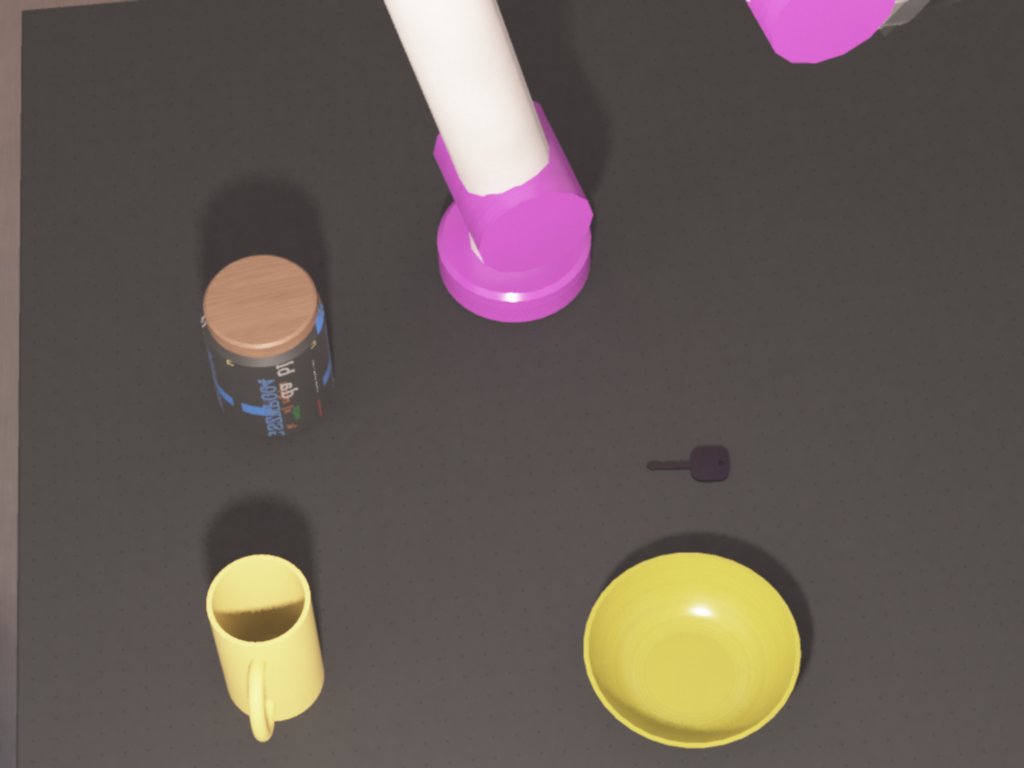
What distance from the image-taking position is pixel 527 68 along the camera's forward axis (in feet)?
6.447

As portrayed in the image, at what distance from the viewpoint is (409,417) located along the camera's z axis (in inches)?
70.54

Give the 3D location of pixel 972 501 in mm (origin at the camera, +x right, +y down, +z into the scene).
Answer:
(324, 83, 1746)

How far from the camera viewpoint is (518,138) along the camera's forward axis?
169.0 cm

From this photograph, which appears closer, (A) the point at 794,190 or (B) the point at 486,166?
(B) the point at 486,166

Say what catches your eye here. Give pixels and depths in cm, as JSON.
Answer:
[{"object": "jar", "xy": [267, 345], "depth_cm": 168.8}, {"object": "key", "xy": [701, 464], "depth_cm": 176.2}]

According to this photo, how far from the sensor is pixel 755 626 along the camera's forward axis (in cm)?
167.7

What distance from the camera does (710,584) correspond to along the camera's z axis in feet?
5.536

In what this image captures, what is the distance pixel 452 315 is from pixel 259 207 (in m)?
0.180

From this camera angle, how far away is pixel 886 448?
177.0 centimetres

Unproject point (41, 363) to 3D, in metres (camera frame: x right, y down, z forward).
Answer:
(-0.346, -0.015, 1.823)

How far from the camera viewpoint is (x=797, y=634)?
1.645m

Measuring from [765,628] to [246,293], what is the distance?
422 mm

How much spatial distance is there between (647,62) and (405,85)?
0.193 meters

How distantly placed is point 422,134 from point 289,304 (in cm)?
27.8

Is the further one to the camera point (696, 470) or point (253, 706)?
point (696, 470)

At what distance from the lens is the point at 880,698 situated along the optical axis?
5.463 feet

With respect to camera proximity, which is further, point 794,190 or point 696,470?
point 794,190
